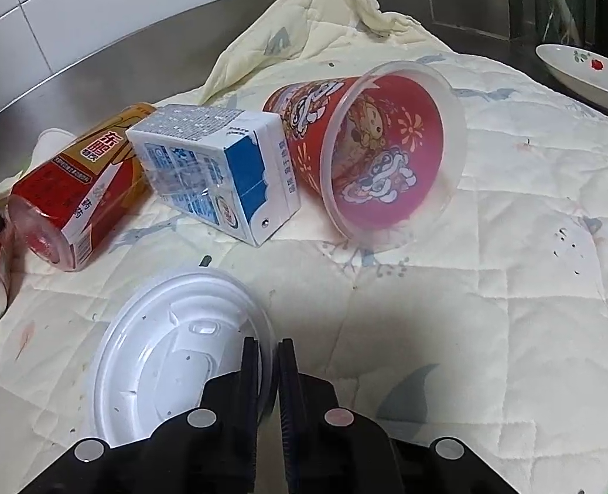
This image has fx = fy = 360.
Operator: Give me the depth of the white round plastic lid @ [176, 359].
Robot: Around 137 mm
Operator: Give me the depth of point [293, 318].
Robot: Around 164 mm
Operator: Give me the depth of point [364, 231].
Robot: Around 191 mm
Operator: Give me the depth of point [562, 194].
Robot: Around 185 mm
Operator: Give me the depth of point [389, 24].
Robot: Around 413 mm
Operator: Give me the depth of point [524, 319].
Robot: Around 139 mm
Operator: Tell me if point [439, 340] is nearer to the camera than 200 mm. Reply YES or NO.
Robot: YES
